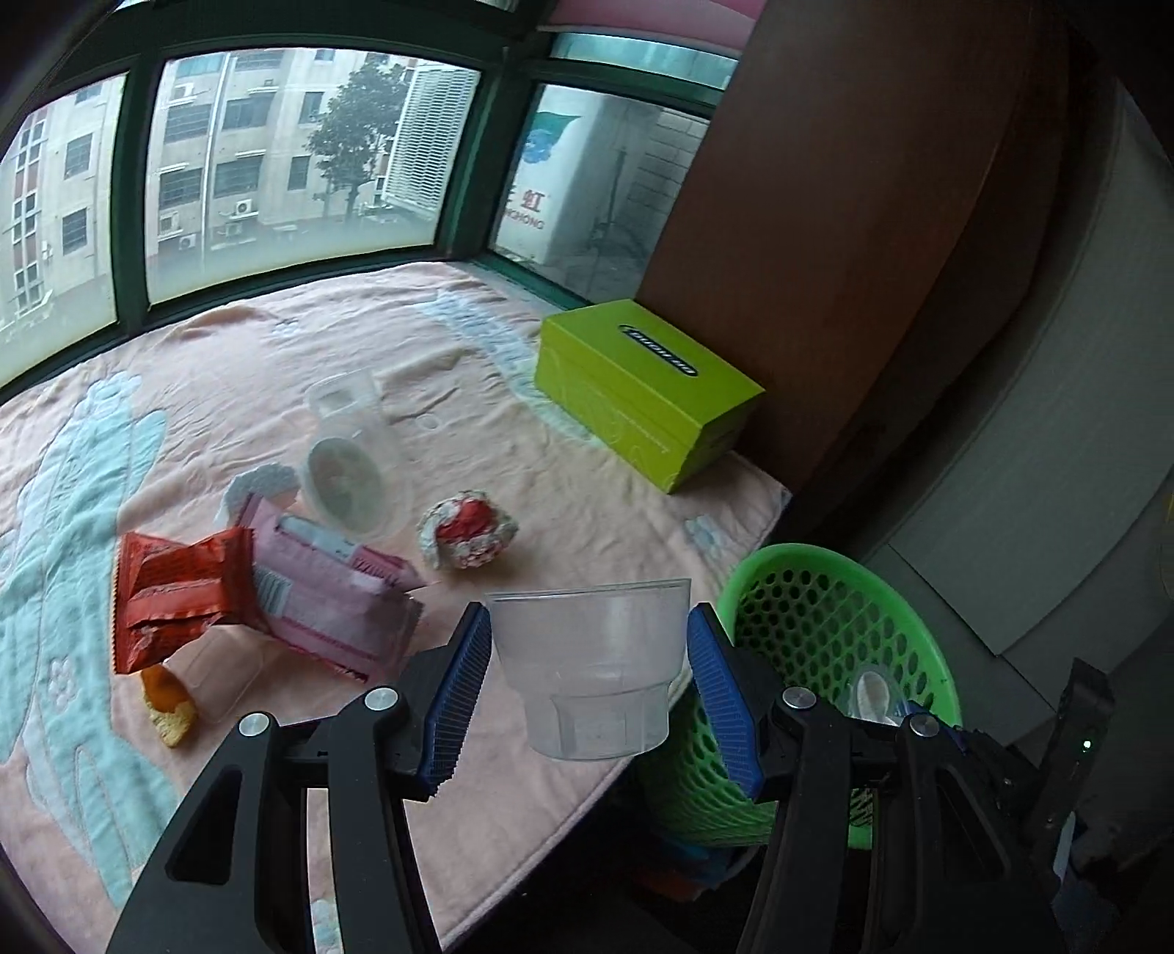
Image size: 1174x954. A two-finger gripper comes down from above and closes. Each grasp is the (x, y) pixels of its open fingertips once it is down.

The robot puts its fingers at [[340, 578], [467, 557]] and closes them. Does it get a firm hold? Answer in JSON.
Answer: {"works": false, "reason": "finger_hits_object"}

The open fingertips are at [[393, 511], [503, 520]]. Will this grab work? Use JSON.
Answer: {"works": false, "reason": "slips"}

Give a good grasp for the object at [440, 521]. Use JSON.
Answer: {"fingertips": [[409, 516], [522, 561]]}

